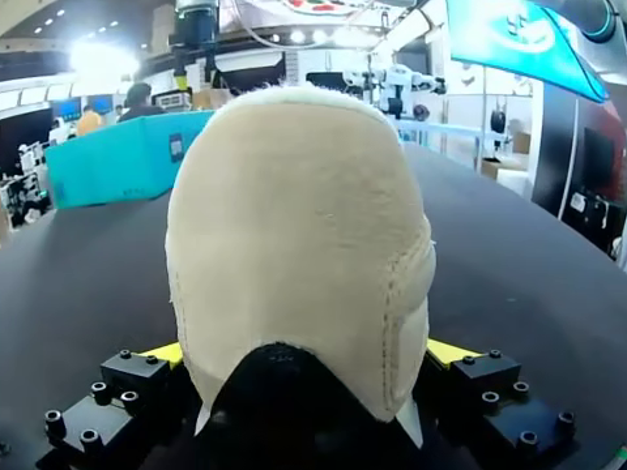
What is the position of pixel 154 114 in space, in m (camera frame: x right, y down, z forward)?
(-1.138, -0.871, 1.612)

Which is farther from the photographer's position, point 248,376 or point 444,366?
point 444,366

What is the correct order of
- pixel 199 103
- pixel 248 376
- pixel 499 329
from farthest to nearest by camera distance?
pixel 199 103
pixel 499 329
pixel 248 376

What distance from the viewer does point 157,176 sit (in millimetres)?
408

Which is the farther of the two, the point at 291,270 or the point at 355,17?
the point at 355,17

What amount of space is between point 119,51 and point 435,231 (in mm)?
7371

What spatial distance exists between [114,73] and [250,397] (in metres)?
7.294

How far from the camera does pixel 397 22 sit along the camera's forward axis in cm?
439.9

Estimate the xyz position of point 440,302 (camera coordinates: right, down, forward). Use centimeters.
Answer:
(8.7, 4.6, 17.1)

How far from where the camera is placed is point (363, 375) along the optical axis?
0.174ft

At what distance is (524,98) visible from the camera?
2.230 meters

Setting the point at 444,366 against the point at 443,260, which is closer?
the point at 444,366

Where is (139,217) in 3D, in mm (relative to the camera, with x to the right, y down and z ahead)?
(-245, -25, 333)

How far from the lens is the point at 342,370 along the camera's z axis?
0.053m

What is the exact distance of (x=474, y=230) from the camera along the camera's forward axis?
0.894 ft

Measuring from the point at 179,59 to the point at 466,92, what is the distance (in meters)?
4.400

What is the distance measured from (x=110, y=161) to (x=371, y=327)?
1.638ft

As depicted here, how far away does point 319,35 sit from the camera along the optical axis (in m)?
4.865

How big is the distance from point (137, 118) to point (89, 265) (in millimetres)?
253

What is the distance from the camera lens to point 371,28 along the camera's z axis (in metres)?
4.627

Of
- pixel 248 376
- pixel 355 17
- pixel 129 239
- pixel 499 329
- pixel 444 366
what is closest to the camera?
pixel 248 376

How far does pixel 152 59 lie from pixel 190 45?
22.624 feet

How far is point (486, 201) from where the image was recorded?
1.190 feet
